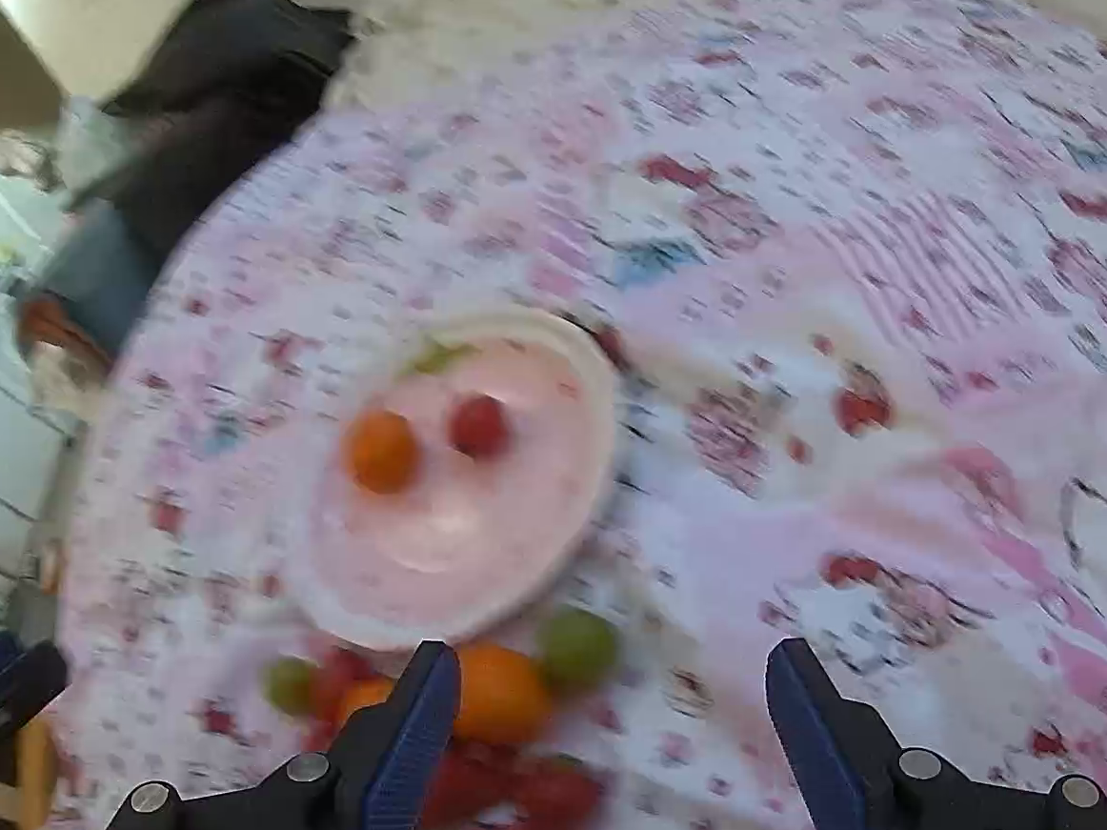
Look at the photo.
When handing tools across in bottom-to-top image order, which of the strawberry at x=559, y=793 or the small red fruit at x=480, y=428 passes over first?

the strawberry

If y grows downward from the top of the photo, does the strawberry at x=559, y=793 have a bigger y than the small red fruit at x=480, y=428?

yes

